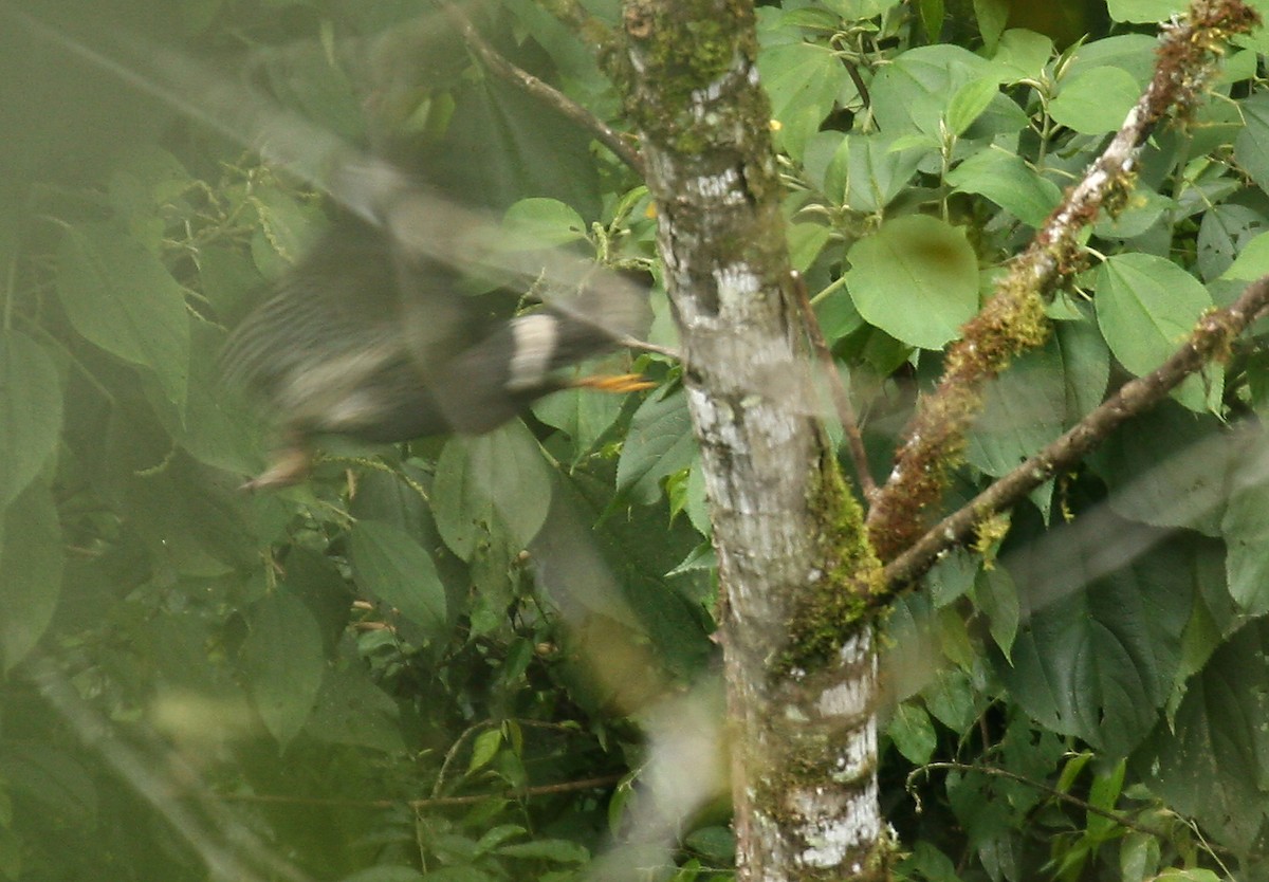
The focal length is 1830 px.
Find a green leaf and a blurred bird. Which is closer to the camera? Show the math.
Green leaf: pixel (1100, 632), depth ≈ 104.1 cm
Blurred bird: pixel (406, 348), depth ≈ 94.4 cm
Depths: 94.4 < 104.1
Closer to the camera: blurred bird
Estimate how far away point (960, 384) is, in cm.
84.6
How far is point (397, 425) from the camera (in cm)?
94.1
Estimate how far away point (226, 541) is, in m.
1.15
